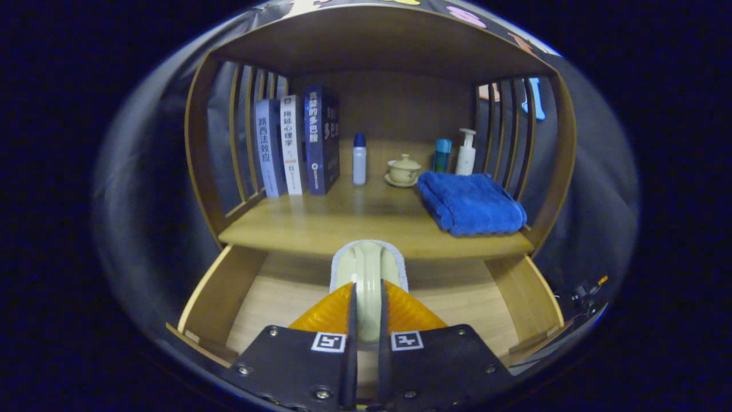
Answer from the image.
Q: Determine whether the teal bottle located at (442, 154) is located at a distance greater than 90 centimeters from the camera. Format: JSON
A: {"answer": false}
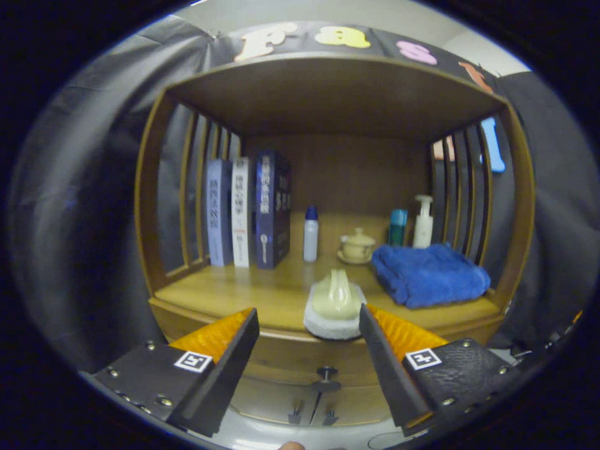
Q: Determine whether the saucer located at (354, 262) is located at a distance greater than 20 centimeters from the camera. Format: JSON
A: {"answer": true}
